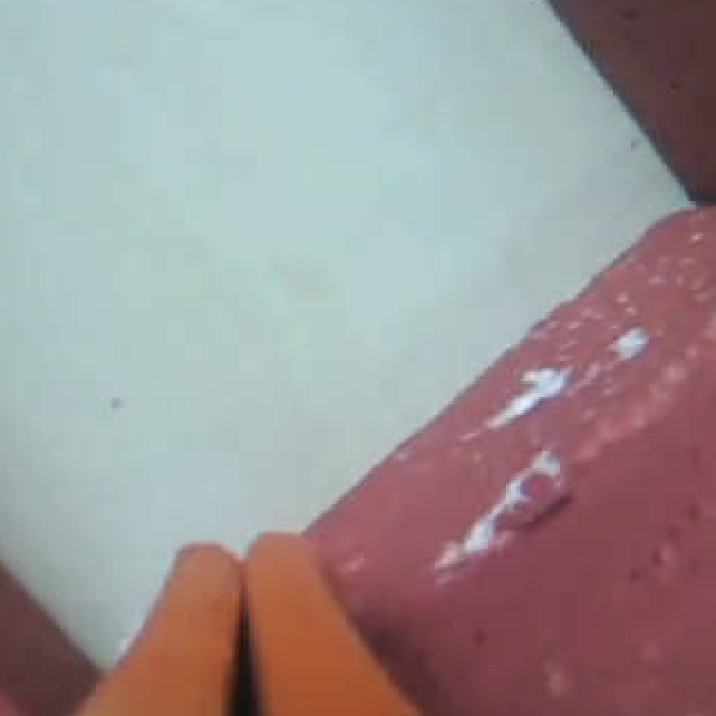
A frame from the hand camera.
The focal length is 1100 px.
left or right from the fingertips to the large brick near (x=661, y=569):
right
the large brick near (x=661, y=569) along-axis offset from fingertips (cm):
3
